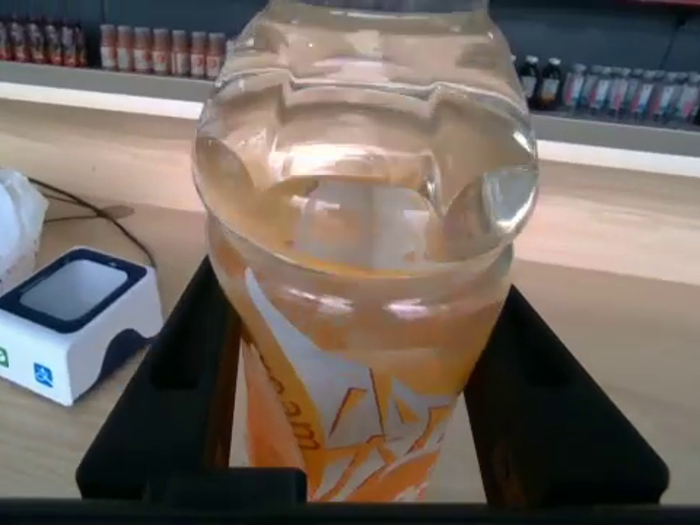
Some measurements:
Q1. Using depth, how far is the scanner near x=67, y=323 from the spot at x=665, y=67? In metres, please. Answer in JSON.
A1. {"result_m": 2.048}

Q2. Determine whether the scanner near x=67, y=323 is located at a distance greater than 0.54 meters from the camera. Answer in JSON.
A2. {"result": false}

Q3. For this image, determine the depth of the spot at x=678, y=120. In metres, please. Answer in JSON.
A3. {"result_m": 1.643}

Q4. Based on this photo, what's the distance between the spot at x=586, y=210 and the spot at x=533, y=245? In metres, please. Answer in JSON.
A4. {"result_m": 0.070}

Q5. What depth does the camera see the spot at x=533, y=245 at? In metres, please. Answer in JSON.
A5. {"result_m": 0.600}

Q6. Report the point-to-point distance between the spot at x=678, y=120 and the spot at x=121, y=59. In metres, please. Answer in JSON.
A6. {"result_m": 1.995}

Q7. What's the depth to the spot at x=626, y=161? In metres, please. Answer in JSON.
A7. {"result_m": 0.457}

